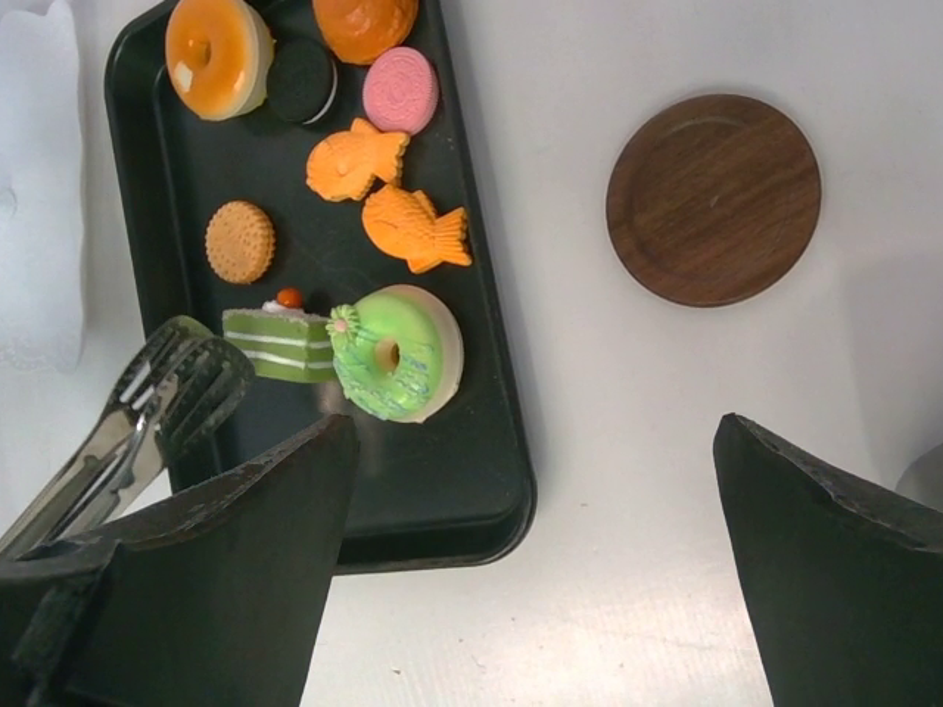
the round wooden coaster how wide
[cm] Number only.
=> 8.9
the green cake slice or the round wooden coaster nearer to camera
=> round wooden coaster
What's the depth to the green doughnut? [cm] Number only.
=> 31.3
